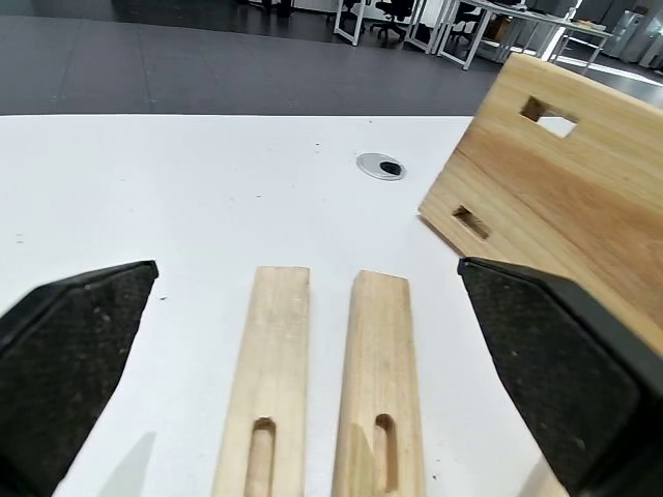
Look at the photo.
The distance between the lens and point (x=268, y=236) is 0.263 meters.
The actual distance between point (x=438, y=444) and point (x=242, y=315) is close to 0.135 meters.
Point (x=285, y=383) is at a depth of 0.164 meters.
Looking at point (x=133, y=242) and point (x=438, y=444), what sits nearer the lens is point (x=438, y=444).
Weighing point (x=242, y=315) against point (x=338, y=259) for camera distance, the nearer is point (x=242, y=315).
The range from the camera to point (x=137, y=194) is 0.272 meters.
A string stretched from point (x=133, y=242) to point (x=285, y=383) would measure 0.160 meters.
